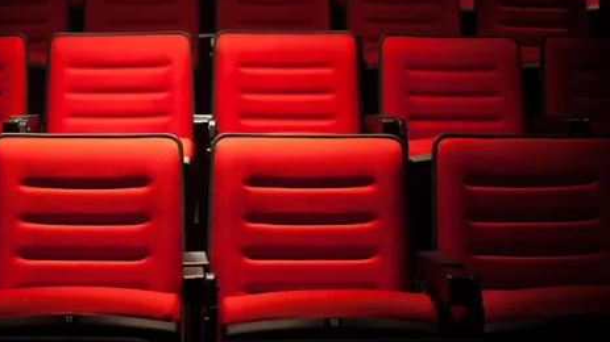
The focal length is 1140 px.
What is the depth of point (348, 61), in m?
3.597
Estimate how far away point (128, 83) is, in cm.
357.2
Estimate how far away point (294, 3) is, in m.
4.404
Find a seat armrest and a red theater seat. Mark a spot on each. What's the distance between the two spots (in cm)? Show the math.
Seat armrest: pixel (561, 125), depth ≈ 335.8 cm
Red theater seat: pixel (311, 232), depth ≈ 283.6 cm
Offset across the image ≈ 83.3 cm
Depth offset = 335.8 - 283.6 = 52.2 cm
Total distance = √(offset across the image² + depth offset²) = √(83.3² + 52.2²) = 98.3 cm
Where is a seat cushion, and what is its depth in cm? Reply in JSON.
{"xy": [327, 305], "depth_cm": 249.3}
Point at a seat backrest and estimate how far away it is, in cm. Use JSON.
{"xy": [84, 213], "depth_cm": 281.9}
